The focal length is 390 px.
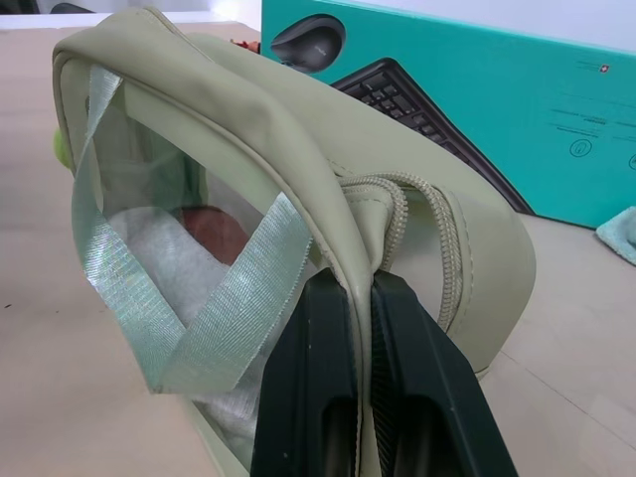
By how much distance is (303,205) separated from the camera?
9.5 centimetres

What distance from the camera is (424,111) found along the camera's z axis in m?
0.36

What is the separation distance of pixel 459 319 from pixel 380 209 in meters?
0.04

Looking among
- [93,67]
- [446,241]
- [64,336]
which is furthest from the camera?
[64,336]

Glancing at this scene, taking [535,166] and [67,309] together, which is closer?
[67,309]

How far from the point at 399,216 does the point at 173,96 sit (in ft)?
0.28

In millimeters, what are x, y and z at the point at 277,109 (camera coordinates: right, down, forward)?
(-11, -35, 107)

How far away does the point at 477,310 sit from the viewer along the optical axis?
0.346 ft

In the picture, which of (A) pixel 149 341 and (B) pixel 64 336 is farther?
(B) pixel 64 336

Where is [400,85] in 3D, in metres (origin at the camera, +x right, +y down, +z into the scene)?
(0.077, -0.139, 0.357)

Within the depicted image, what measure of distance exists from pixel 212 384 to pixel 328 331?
0.250ft

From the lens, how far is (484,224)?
9.9cm

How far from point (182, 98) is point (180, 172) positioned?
0.08 meters

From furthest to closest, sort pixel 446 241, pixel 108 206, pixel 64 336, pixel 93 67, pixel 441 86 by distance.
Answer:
pixel 441 86 → pixel 64 336 → pixel 108 206 → pixel 93 67 → pixel 446 241

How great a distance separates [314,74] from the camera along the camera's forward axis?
0.37m

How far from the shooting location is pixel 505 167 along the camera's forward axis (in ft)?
1.22

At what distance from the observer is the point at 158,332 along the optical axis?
6.57 inches

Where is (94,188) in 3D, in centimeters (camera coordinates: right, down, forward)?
(-10.4, -2.3, 18.2)

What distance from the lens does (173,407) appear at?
7.99 inches

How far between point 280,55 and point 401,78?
0.374 ft

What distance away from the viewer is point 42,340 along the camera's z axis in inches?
8.78

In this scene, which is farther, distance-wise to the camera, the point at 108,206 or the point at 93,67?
the point at 108,206

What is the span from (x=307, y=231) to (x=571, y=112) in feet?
1.13
